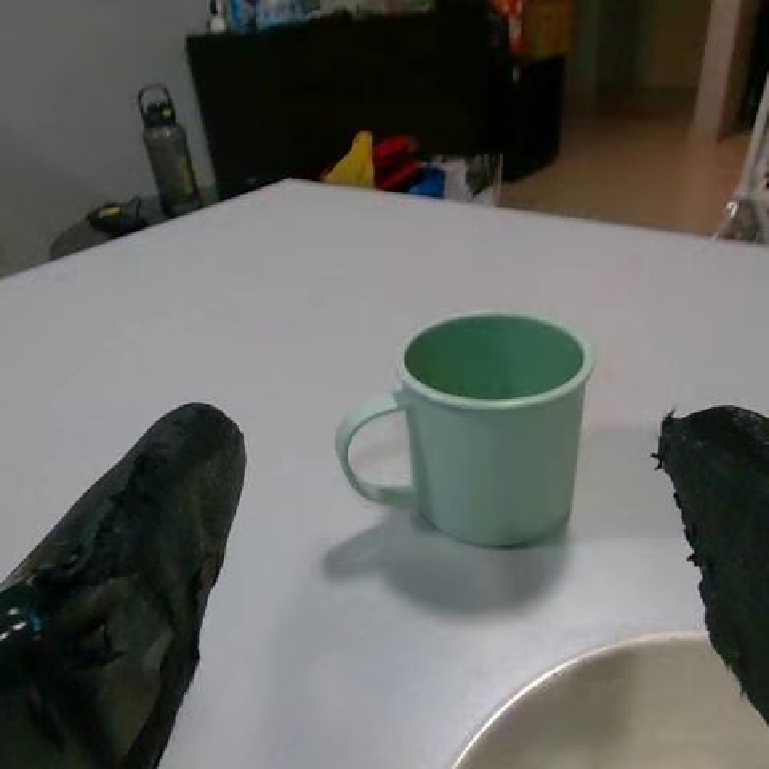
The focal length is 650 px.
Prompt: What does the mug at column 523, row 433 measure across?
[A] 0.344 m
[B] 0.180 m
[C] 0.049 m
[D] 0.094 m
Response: [D]

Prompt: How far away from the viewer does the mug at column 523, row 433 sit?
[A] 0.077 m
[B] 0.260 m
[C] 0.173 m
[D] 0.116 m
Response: [B]

